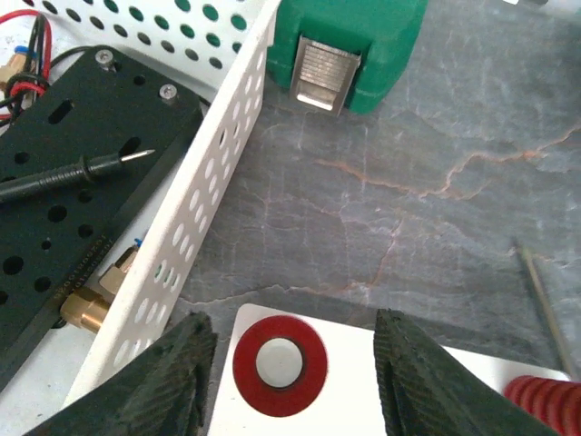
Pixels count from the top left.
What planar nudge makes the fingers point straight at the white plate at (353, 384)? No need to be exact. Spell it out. Right: three centimetres, down: seven centimetres.
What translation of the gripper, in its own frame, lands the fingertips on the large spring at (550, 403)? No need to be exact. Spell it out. Right: ten centimetres, down: five centimetres, forward: two centimetres.
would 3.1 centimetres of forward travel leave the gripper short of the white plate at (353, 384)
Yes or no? Yes.
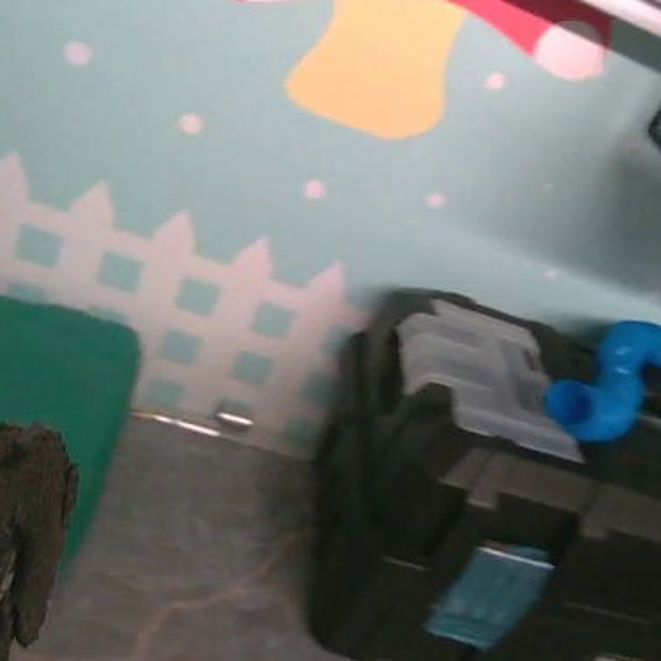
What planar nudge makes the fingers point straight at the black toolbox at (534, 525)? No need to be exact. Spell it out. Right: seven centimetres, down: twenty-four centimetres.
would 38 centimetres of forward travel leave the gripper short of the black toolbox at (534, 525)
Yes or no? No.
